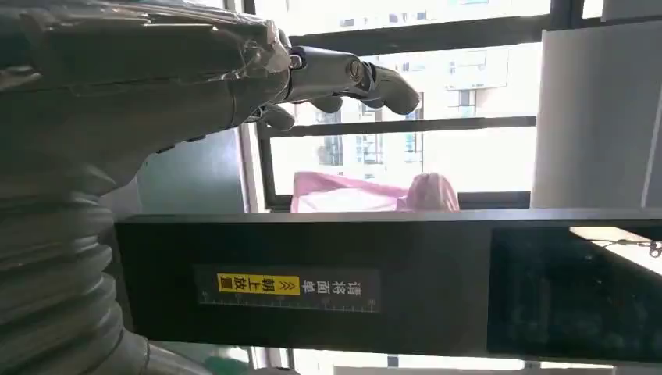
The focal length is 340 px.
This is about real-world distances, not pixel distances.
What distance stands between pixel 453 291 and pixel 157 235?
0.991ft

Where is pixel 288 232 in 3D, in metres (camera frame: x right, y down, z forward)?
(-0.047, 0.038, 0.322)

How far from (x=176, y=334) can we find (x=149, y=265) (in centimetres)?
8.2

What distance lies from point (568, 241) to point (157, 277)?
1.301 ft

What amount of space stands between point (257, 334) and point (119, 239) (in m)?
0.185

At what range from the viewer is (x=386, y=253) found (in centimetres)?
30.2

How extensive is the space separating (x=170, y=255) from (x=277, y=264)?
0.399 ft

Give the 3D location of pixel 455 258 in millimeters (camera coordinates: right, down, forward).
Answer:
(101, 57, 289)

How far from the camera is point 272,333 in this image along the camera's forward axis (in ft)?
1.112

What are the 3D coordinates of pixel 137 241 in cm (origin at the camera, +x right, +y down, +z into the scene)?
(-21.7, 5.2, 36.1)

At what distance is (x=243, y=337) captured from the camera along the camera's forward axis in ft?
1.139

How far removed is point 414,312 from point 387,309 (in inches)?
0.94

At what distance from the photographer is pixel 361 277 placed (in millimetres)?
310

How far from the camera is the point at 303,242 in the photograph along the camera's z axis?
0.319m

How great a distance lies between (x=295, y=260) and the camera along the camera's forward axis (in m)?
0.323

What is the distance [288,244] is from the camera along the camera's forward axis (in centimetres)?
32.3

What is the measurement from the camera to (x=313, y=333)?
32.8cm

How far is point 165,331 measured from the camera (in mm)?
368
